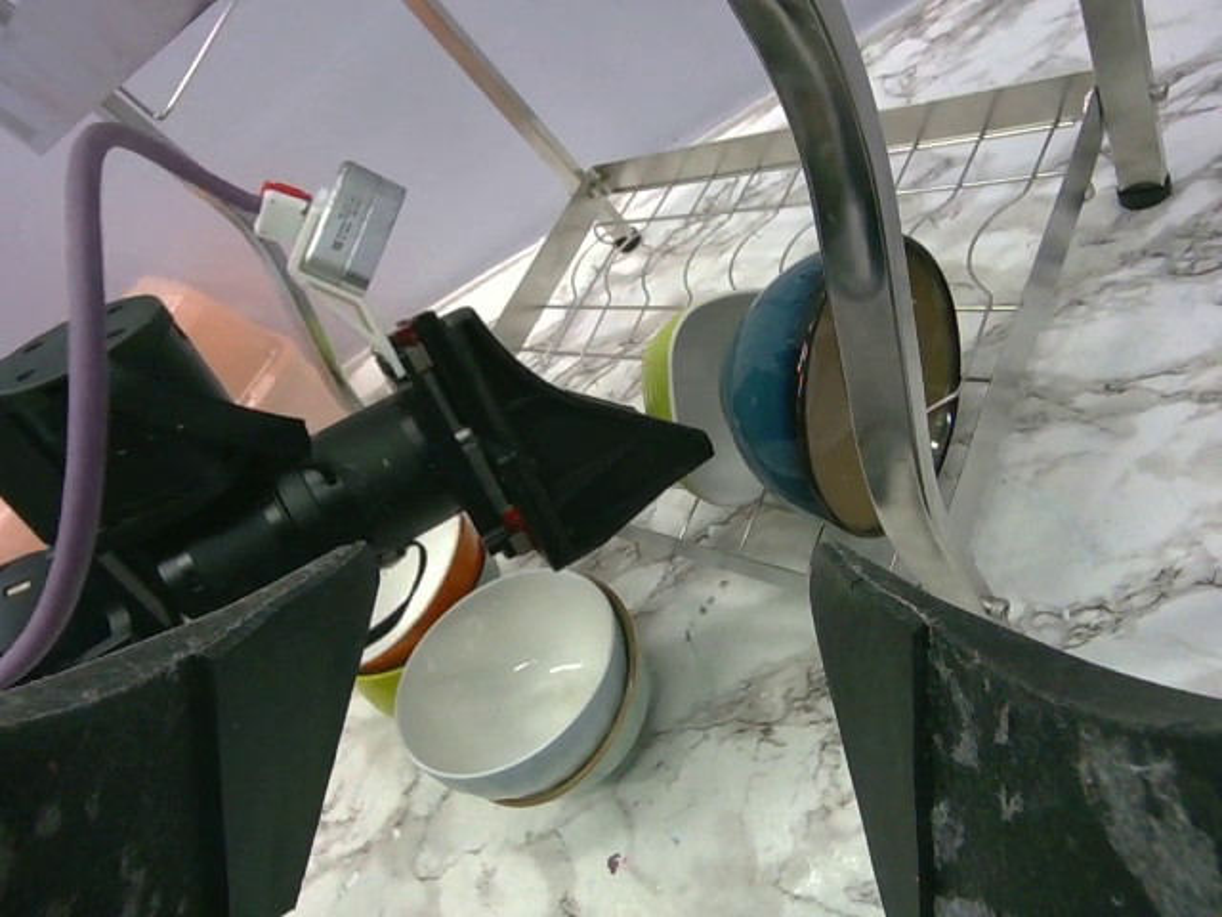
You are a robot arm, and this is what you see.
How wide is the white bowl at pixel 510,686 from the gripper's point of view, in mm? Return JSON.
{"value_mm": 115}

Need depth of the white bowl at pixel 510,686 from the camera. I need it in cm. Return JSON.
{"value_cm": 39.5}

